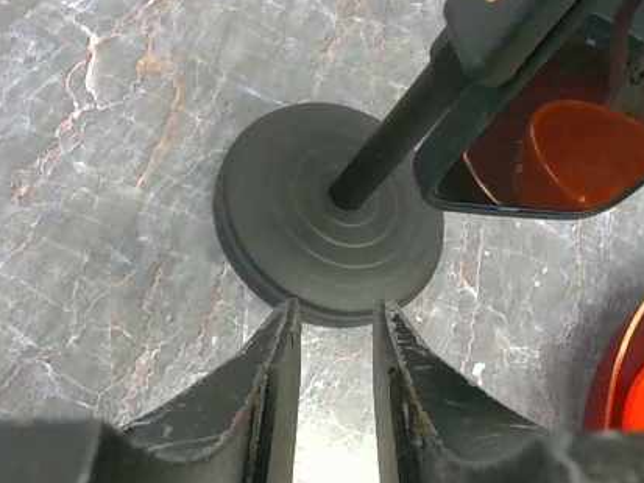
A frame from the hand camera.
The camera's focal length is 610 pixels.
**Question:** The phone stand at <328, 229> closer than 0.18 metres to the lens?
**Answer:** no

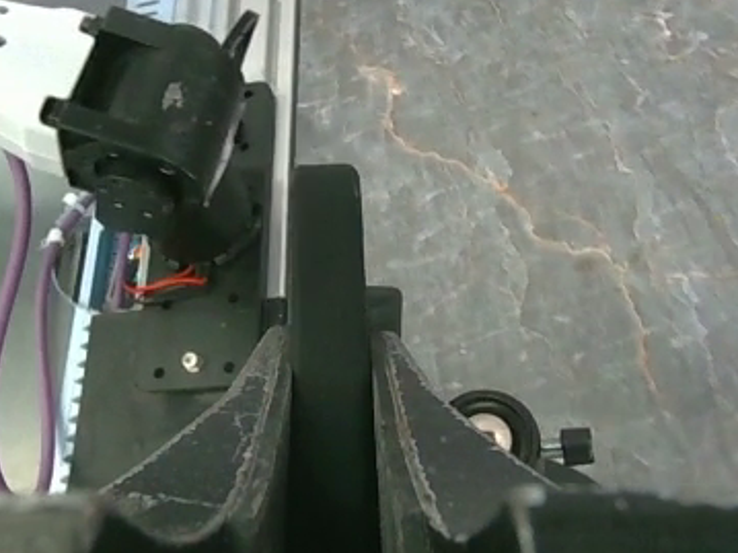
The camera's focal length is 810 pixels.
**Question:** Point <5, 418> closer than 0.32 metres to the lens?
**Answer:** no

